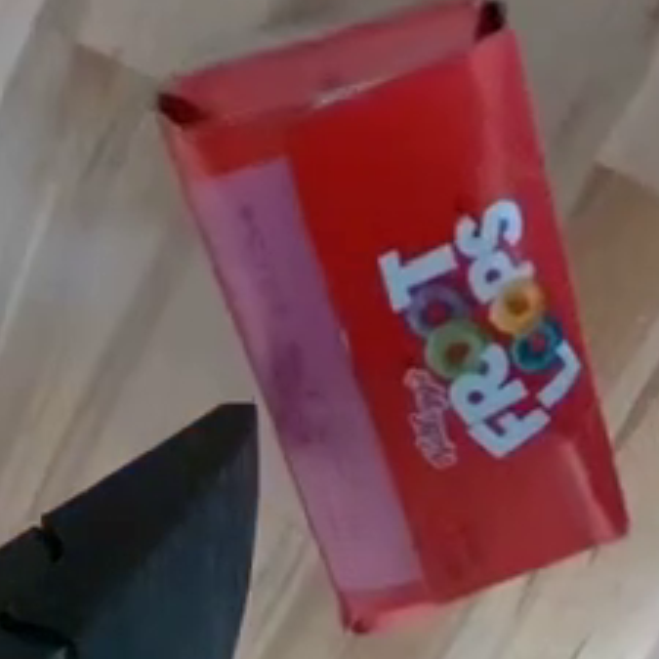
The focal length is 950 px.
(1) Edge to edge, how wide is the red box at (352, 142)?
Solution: It's about 38 mm across.
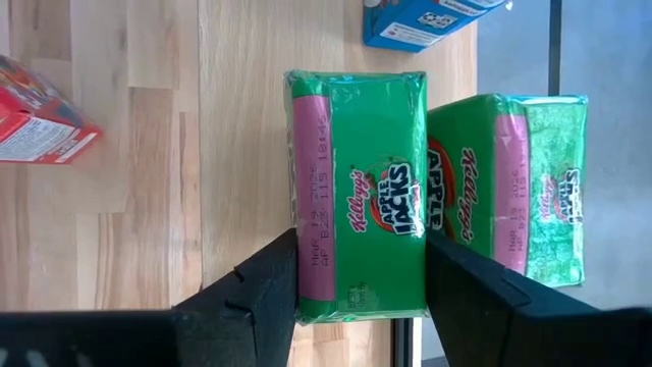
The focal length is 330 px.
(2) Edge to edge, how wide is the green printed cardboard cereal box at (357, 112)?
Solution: It's about 36 mm across.
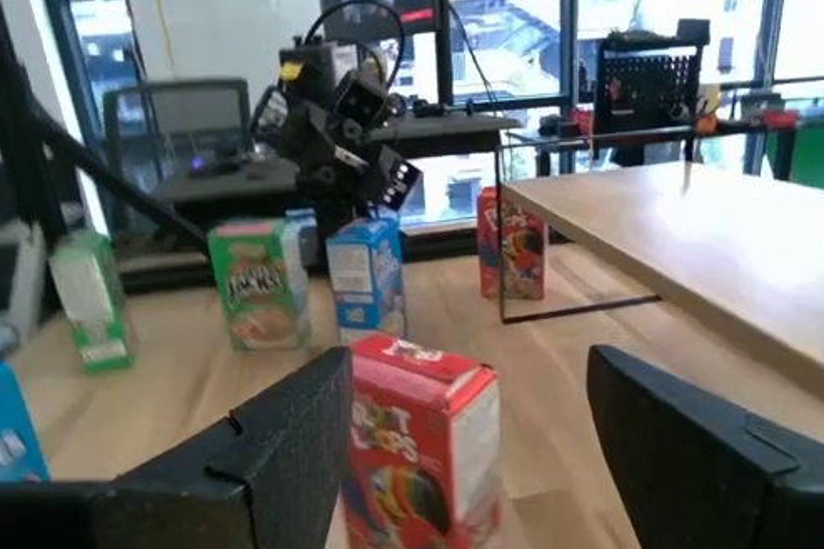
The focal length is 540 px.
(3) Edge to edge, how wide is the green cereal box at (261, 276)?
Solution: It's about 83 mm across.
